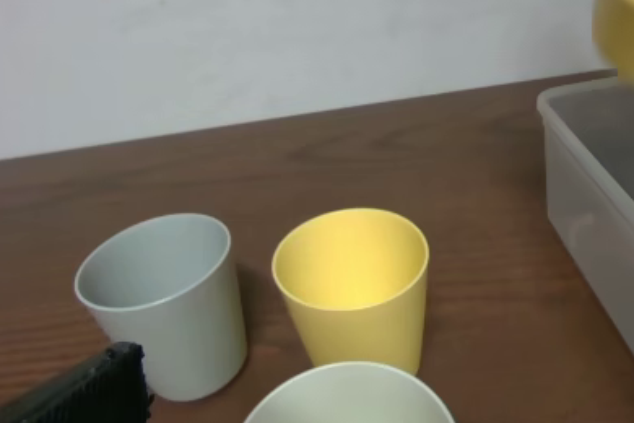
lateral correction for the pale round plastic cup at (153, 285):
left
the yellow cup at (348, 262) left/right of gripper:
left
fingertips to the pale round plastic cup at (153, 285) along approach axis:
18 cm
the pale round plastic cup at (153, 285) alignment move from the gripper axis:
left: 14 cm, down: 12 cm
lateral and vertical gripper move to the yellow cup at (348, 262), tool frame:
left: 2 cm, down: 10 cm
